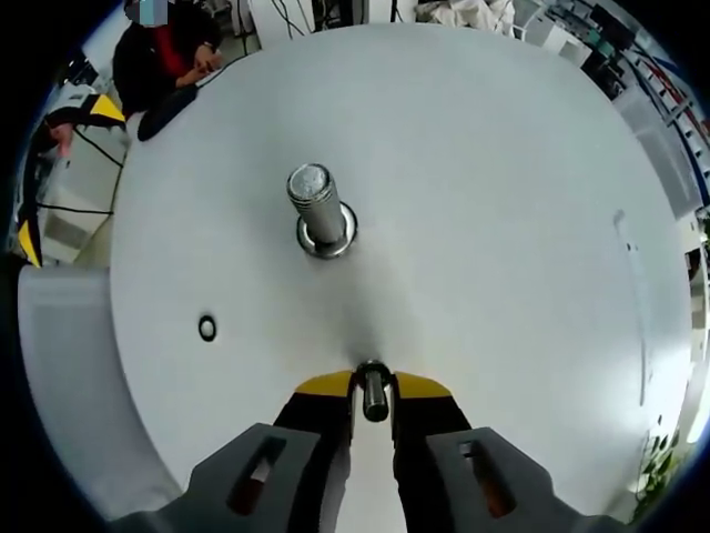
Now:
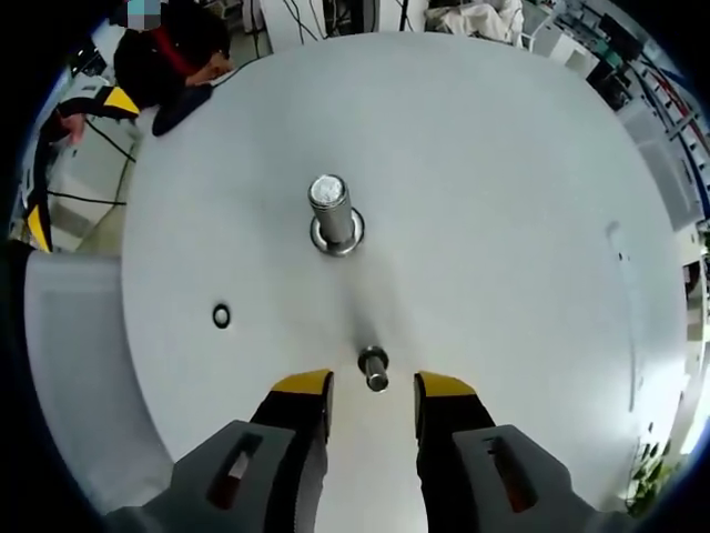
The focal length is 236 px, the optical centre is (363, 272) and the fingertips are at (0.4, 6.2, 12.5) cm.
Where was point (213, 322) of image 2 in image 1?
[199, 335]
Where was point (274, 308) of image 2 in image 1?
[262, 318]
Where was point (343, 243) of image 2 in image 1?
[334, 244]
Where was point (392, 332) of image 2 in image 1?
[391, 339]
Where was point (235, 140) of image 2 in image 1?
[221, 139]
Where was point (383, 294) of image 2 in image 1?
[380, 298]
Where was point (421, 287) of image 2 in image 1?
[422, 288]
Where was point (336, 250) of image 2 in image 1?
[327, 251]
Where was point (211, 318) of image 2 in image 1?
[197, 330]
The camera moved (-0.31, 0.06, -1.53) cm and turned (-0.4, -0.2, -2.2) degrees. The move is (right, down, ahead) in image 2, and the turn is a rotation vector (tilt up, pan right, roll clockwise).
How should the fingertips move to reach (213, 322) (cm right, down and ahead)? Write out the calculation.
Match in image 1: (199, 335)
Lens distortion: too large to triangulate
Depth by eye ≈ 15.9 cm
Right of the camera ≈ -12.0 cm
Down from the camera ≈ 4.1 cm
From the fingertips = (right, down, depth) − fingertips = (-12.0, 4.1, 15.9) − (0.4, 6.2, 12.5) = (-12.4, -2.1, 3.4) cm
Between the fingers? no
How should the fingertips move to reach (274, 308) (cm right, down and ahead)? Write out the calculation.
Match in image 1: (262, 318)
Lens distortion: too large to triangulate
Depth by eye ≈ 16.1 cm
Right of the camera ≈ -6.4 cm
Down from the camera ≈ 2.6 cm
From the fingertips = (right, down, depth) − fingertips = (-6.4, 2.6, 16.1) − (0.4, 6.2, 12.5) = (-6.8, -3.6, 3.6) cm
Between the fingers? no
